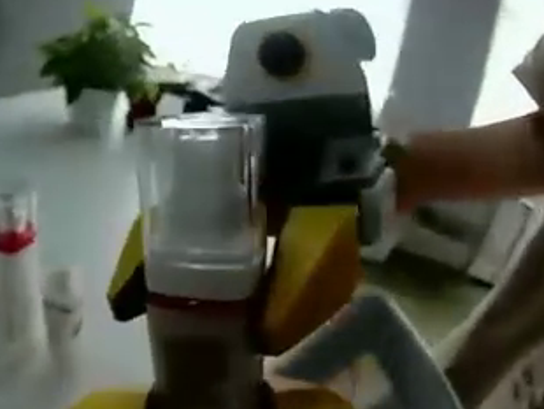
[request] Of pixel column 415, row 220 and pixel column 271, row 118, which is a longer way from the camera?
[reply] pixel column 415, row 220
[request] In this picture, how far from the camera is pixel column 41, row 348 (centimetres)?
[reply] 29.0
[request] Range to pixel column 130, row 402 (centimetres)?
[reply] 8.5
[request] Work out how much farther pixel column 464, row 34 lies from the camera than pixel column 227, row 316 does. (in centimetres)
[reply] 192.4
[request] Compute the depth of pixel column 422, row 165 in camera coordinates. (in centimetres)
[reply] 26.4
